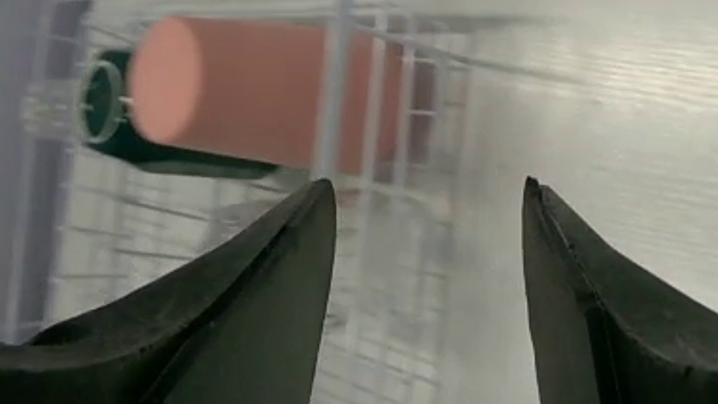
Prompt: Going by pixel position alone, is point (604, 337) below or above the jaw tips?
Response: below

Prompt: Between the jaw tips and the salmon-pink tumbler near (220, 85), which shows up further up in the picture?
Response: the salmon-pink tumbler near (220, 85)

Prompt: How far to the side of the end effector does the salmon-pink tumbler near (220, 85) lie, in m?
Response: left: 0.101 meters

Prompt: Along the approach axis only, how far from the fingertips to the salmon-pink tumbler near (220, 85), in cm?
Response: around 14.1 centimeters

